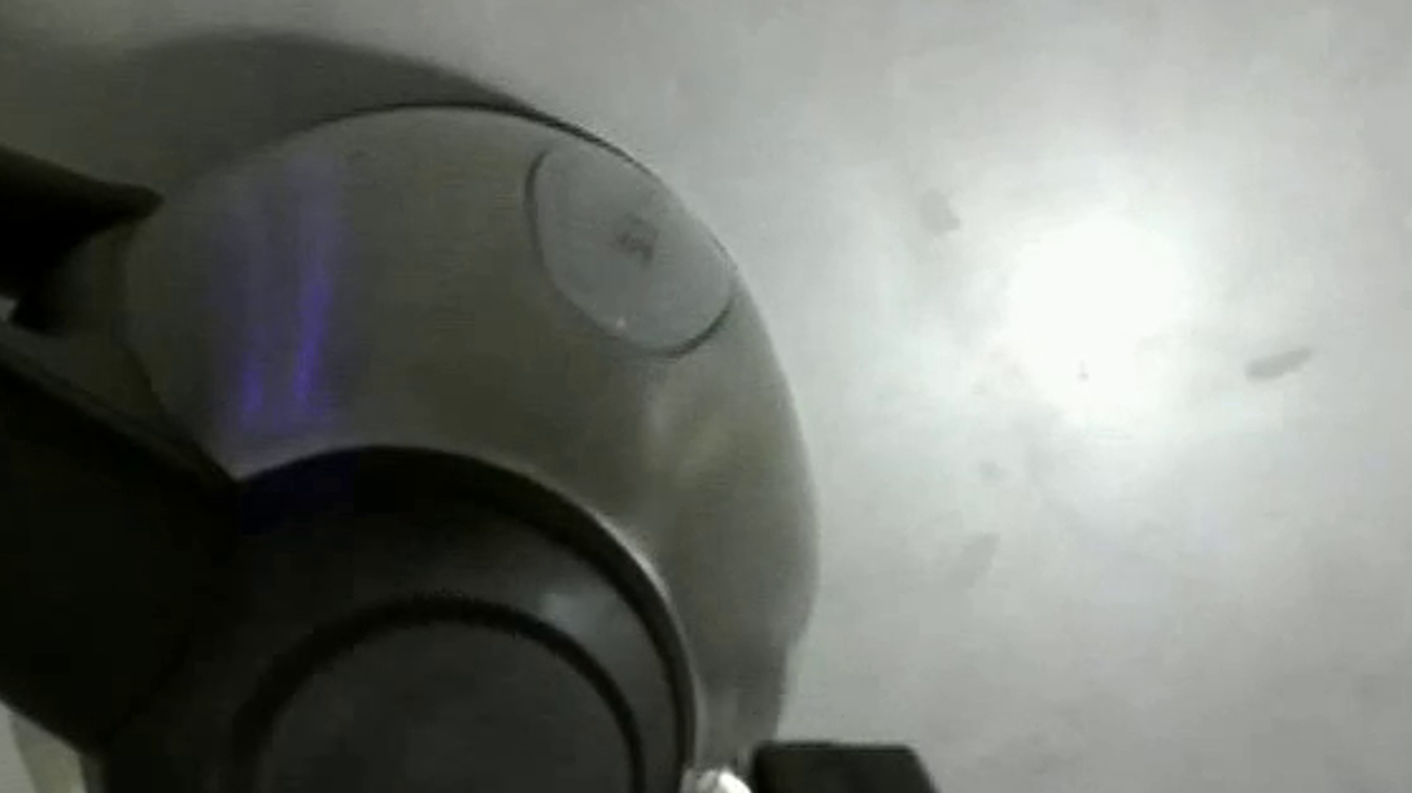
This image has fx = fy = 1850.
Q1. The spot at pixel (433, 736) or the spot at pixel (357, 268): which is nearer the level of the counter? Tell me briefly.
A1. The spot at pixel (357, 268) is lower.

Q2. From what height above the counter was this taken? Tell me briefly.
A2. It's 456 millimetres up.

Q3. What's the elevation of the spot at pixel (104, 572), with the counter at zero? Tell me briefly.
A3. Its height is 243 millimetres.

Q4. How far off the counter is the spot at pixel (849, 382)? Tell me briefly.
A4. It's 0 millimetres up.

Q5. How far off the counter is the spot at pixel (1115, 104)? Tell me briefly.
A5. Its height is 0 millimetres.

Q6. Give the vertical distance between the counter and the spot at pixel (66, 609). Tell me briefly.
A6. It's 243 millimetres up.

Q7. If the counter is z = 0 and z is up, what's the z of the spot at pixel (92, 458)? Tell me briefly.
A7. Its height is 242 millimetres.

